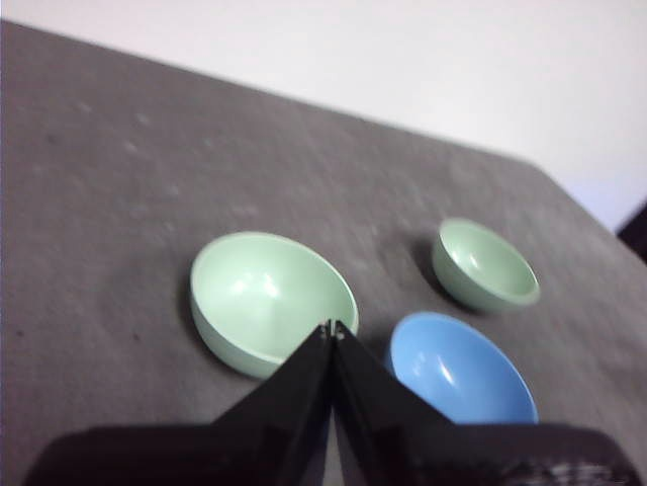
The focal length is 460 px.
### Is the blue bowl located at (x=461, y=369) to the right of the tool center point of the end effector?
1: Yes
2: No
1

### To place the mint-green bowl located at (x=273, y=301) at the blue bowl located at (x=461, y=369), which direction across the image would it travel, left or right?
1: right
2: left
1

